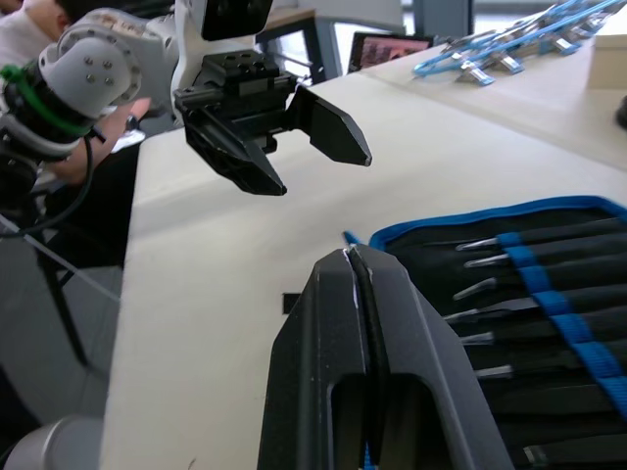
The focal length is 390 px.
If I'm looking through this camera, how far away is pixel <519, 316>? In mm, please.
199 mm
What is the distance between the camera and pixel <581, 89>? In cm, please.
41.8 cm
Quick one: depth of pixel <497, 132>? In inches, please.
14.8 in
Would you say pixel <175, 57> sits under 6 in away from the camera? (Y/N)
N
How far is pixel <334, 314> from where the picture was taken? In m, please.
0.066 m
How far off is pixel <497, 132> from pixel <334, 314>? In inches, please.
14.7 in
